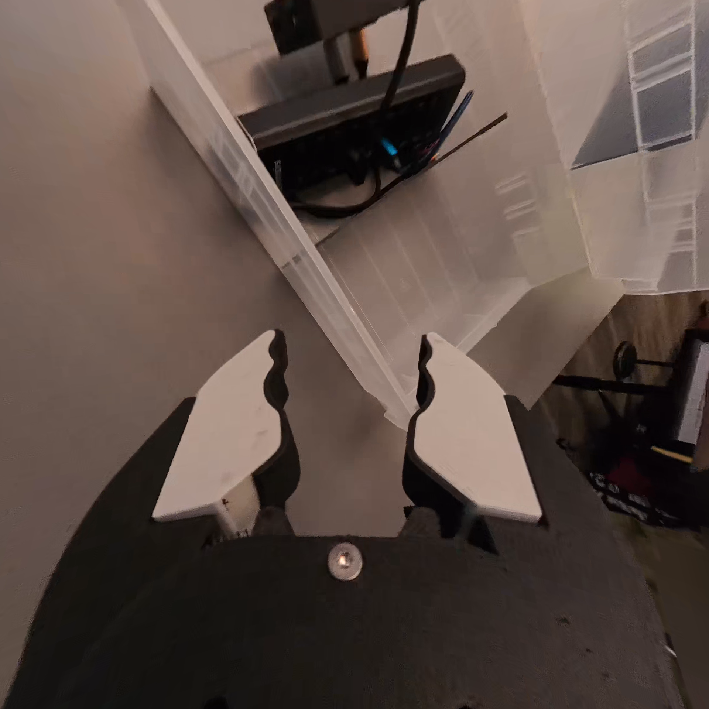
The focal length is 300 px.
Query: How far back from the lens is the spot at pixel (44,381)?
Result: 0.179 meters
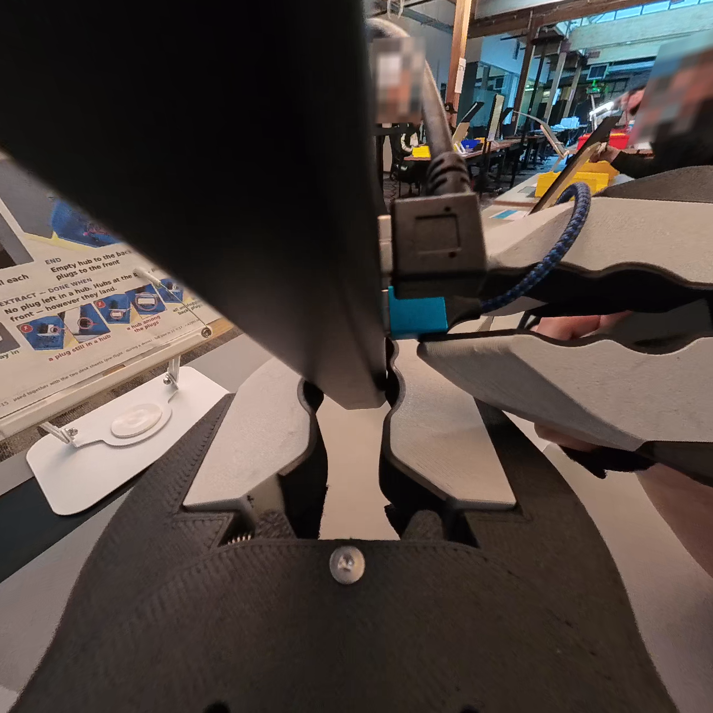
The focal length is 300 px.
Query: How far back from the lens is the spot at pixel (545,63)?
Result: 4.811 meters
